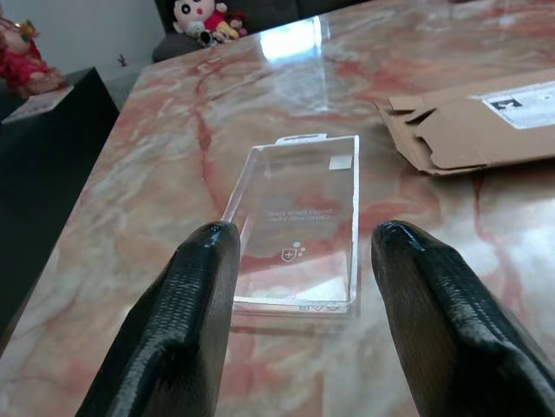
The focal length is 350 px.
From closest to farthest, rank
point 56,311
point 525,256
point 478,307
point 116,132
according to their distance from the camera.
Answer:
point 478,307, point 525,256, point 56,311, point 116,132

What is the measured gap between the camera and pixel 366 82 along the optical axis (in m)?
0.454

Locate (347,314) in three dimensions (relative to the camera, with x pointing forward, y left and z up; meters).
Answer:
(0.203, -0.039, -0.061)

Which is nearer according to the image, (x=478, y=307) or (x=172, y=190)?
(x=478, y=307)

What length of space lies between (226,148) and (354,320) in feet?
0.853

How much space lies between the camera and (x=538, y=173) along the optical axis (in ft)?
0.840

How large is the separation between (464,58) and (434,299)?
48.2 cm

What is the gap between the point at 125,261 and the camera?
0.936 ft

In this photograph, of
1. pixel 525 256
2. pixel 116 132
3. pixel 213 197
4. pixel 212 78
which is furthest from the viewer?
pixel 212 78

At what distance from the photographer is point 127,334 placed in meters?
0.059

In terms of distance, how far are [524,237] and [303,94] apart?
0.329 metres

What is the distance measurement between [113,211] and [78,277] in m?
0.085

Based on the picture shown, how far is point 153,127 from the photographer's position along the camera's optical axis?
0.503 m

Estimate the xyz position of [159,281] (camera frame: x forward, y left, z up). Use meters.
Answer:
(0.068, 0.023, -0.014)

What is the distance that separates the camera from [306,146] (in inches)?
13.13

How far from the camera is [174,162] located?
0.402 m

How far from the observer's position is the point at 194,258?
0.240 feet

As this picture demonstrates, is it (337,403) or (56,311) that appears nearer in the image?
(337,403)

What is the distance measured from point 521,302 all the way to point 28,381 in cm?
29.3

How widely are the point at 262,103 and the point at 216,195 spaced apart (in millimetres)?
200

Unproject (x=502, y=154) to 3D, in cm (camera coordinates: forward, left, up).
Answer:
(25.2, -16.1, 3.9)

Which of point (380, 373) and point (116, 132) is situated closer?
point (380, 373)

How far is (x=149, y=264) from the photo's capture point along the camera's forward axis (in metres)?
0.276
